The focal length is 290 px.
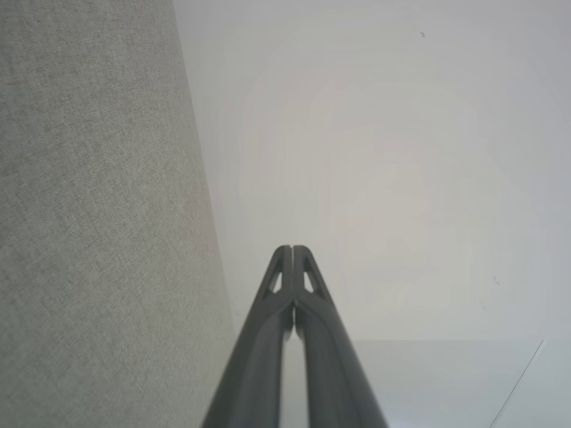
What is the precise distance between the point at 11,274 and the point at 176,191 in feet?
0.566

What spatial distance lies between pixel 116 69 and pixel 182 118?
0.119 metres

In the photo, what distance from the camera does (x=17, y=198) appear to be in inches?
5.44

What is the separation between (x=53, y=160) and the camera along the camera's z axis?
158 mm

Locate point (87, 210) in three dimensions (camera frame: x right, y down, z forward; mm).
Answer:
(-120, -2, 181)

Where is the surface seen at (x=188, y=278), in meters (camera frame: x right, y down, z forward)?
(-0.105, 0.070, 0.327)

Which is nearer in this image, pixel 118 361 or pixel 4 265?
pixel 4 265

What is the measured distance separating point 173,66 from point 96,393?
0.301 metres

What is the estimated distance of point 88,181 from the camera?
18.2 cm

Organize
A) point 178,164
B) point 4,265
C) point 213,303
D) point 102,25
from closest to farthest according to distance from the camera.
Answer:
point 4,265, point 102,25, point 178,164, point 213,303

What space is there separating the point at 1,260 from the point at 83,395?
10.1 cm

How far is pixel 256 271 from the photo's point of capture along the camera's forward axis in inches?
29.44

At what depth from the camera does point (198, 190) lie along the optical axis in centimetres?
37.1

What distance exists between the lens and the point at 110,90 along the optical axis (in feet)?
0.667

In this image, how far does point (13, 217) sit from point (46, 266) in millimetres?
30

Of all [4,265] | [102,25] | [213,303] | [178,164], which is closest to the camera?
[4,265]

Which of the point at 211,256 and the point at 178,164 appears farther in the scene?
the point at 211,256

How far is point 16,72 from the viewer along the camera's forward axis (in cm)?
13.6

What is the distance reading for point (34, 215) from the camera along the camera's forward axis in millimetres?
147

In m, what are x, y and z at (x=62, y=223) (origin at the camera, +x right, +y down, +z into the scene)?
(-0.123, 0.005, 0.163)

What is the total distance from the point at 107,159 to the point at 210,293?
0.850ft

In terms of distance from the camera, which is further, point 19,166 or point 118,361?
point 118,361

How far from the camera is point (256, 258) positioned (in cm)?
72.8
